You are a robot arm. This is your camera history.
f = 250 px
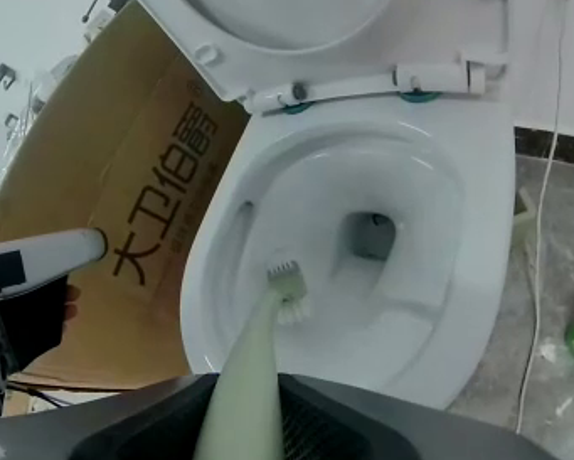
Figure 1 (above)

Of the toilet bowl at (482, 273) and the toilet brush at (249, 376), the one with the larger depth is the toilet bowl.
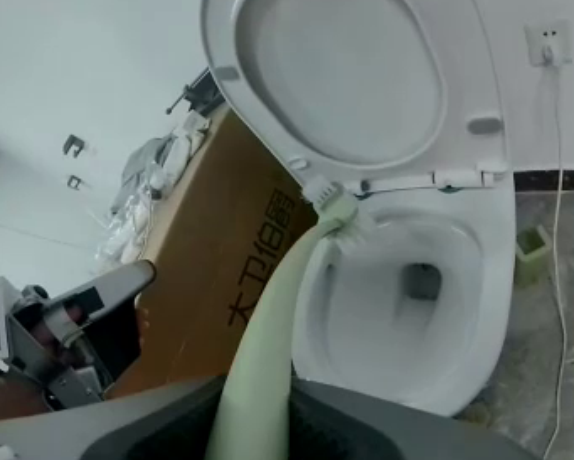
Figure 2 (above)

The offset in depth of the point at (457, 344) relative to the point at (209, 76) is -26.2 cm.
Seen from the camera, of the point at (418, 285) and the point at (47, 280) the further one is the point at (47, 280).
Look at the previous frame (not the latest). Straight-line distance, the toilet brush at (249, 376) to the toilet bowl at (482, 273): 18.4 cm.
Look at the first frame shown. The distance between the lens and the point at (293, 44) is 25.5 cm.
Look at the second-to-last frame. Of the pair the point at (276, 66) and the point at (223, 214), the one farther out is the point at (223, 214).
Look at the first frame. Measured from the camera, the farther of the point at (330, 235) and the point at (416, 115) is the point at (330, 235).
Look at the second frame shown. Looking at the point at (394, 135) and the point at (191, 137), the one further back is the point at (191, 137).
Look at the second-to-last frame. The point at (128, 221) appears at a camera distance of 36.3 cm.
